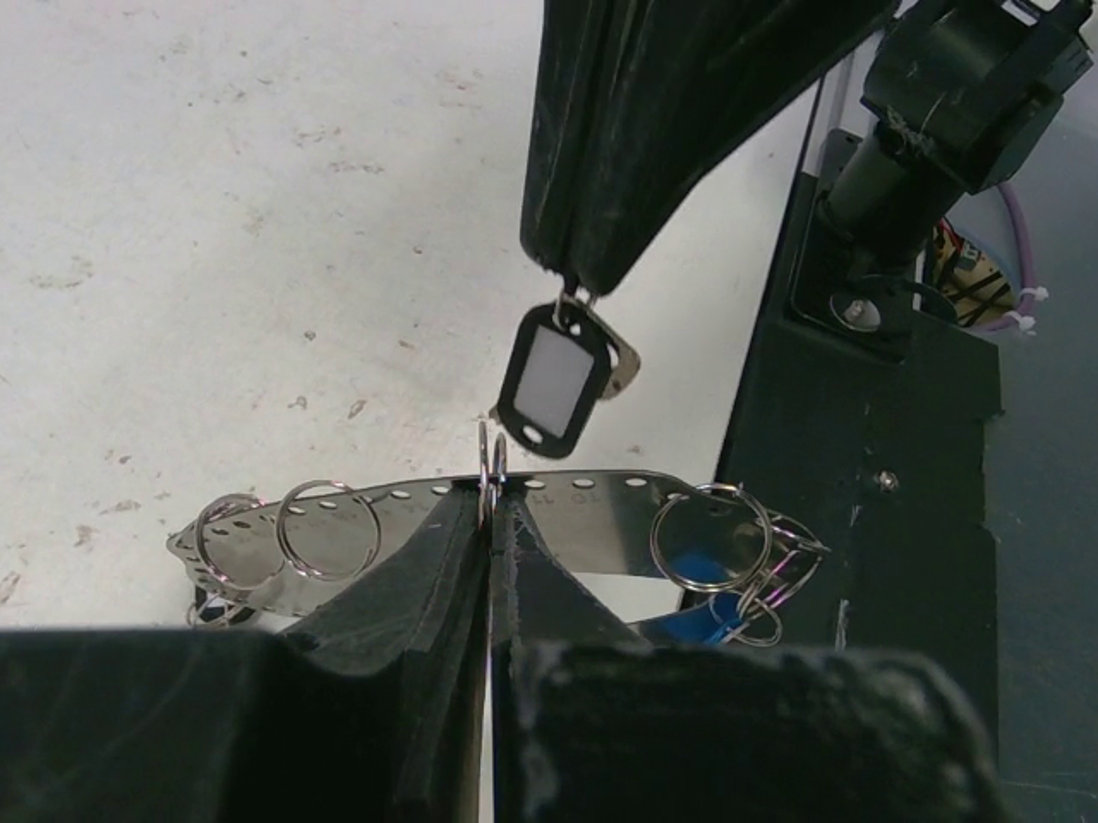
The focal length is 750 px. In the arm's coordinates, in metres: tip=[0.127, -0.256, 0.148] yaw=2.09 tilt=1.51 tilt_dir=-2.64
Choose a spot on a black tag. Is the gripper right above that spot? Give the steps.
Black tag: pixel (556, 381)
Where the gripper would land: (417, 694)
Gap right in the image ~ 0.012 m
Gap up in the image ~ 0.024 m
Image right, in the arm's axes = (cos(yaw), sin(yaw)) = (cos(2.09), sin(2.09)) = (-0.496, 0.868)
Image up, in the arm's axes = (-sin(yaw), cos(yaw)) = (-0.868, -0.496)
Move = gap right * image right + gap up * image up = 0.012 * (-0.496, 0.868) + 0.024 * (-0.868, -0.496) = (-0.027, -0.001) m
Target = tip + move = (0.127, -0.256) + (-0.027, -0.001) = (0.100, -0.257) m
Length of the move = sqrt((-0.027)**2 + (-0.001)**2) = 0.027 m
Lined up (within 0.02 m)? 0.027 >= 0.02, so no
